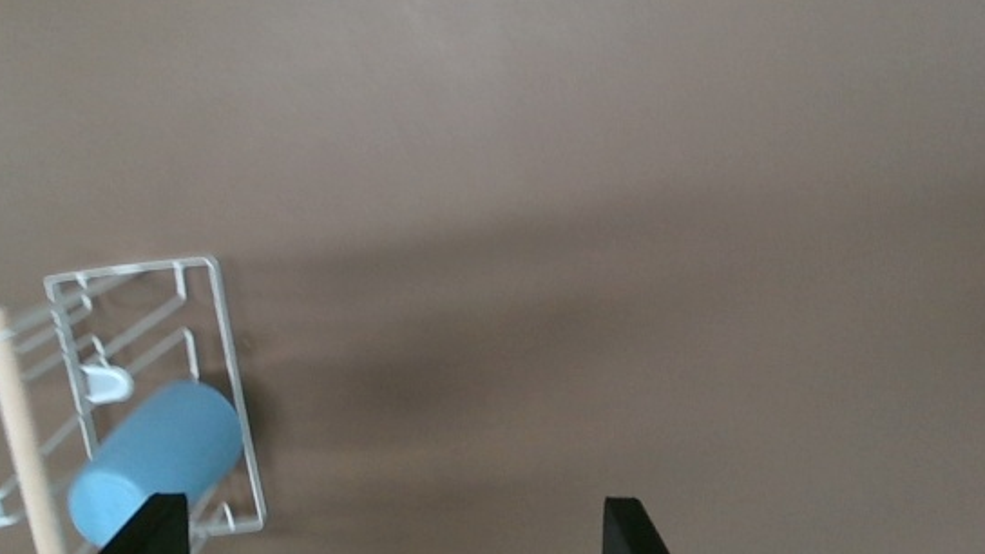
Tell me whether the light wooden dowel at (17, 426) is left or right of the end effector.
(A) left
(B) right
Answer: (A)
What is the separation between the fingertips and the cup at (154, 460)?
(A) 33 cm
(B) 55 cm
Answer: (A)
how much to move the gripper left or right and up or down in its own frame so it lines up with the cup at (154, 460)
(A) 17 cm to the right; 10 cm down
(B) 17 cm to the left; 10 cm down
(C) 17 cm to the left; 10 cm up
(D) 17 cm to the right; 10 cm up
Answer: (B)
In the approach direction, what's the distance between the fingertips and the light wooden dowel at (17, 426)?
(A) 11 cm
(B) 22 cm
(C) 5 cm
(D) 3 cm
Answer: (B)
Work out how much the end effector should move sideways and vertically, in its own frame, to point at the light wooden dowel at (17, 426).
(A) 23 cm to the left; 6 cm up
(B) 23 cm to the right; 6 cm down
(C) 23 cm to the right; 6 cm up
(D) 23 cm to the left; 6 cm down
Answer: (D)
